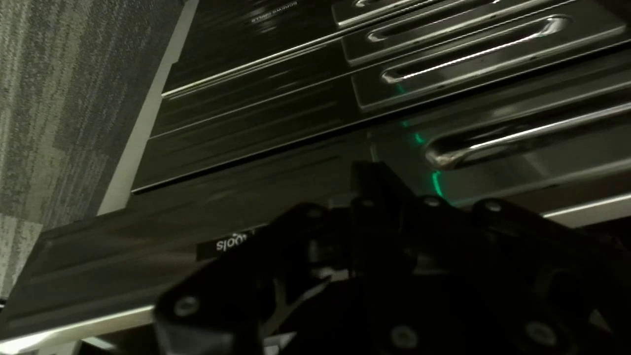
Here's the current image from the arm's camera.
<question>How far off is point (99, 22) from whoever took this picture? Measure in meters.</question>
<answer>1.090</answer>
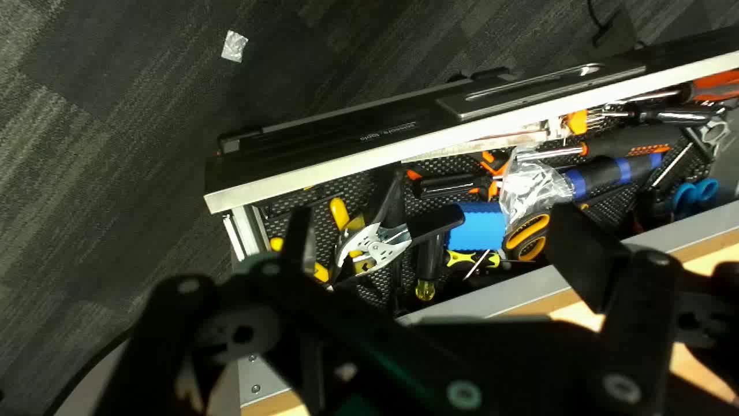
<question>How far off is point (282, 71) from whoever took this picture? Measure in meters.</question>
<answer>1.297</answer>
